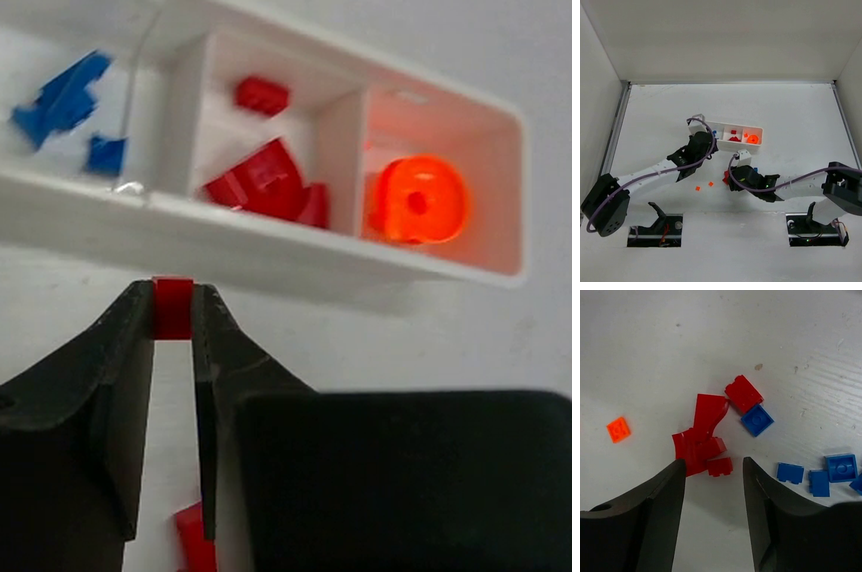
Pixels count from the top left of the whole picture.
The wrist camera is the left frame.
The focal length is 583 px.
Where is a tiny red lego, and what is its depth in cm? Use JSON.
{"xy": [173, 300], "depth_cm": 15.2}
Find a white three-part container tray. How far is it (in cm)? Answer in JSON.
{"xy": [22, 187], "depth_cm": 21.2}
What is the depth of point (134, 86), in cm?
28.1
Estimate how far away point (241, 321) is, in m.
0.29
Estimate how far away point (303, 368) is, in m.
0.30
